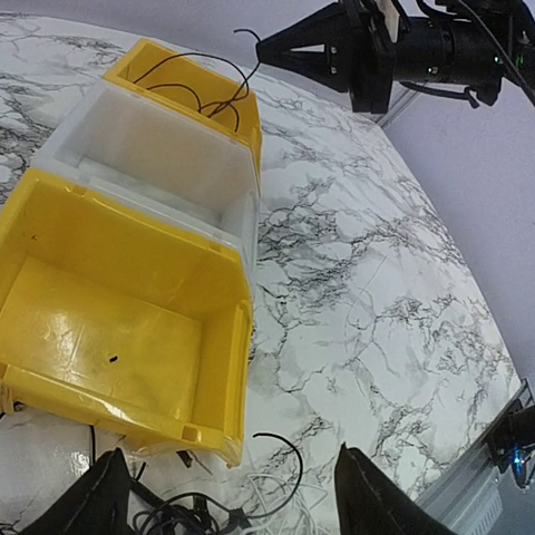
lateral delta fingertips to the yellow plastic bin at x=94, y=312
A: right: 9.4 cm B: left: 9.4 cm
B

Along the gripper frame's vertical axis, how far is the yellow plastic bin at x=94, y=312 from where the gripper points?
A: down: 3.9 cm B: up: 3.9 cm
A

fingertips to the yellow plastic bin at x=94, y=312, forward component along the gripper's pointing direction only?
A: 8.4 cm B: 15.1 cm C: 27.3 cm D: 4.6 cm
B

